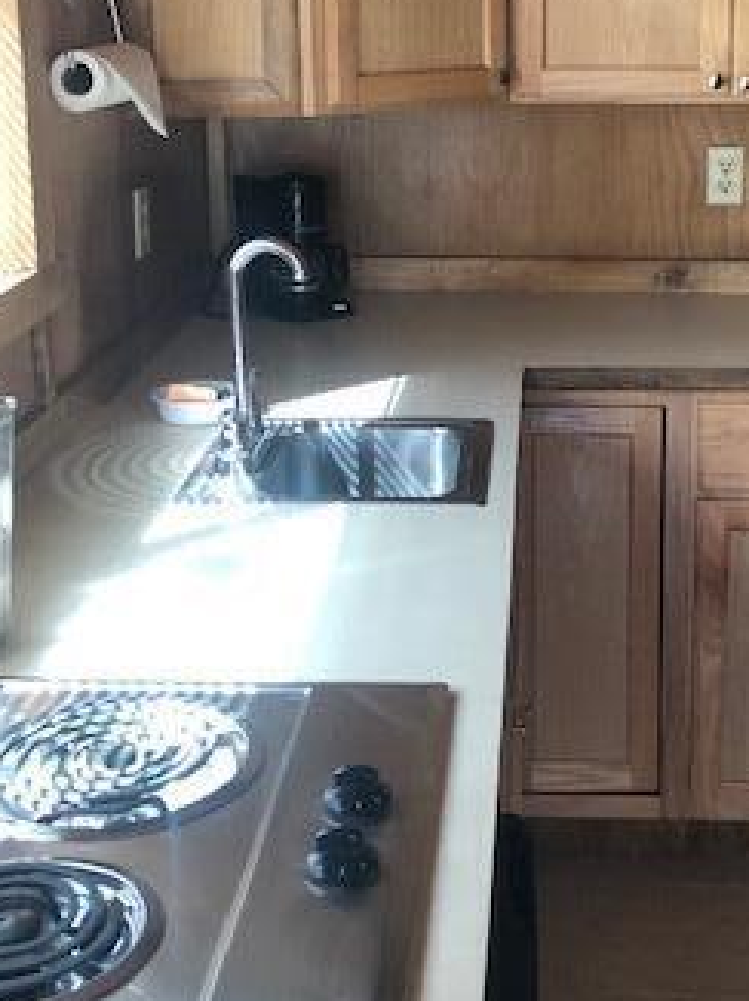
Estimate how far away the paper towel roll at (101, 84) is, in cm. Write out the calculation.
Opposite edges: (50, 67), (163, 97)
Actual size ≈ 15.5 cm
Size in pixels = √((163 - 50)² + (97 - 67)²) = 117 px
Focal length ≈ 1560 px
Depth = focal length × actual size / size in pixels = 1560 × 15.5 / 117 = 206.7 cm
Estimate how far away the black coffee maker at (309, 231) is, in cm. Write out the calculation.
Opposite edges: (285, 167), (285, 323)
Actual size ≈ 28.4 cm
Size in pixels = 323 - 167 = 156 px
Depth = focal length × actual size / size in pixels = 1560 × 28.4 / 156 = 284.0 cm
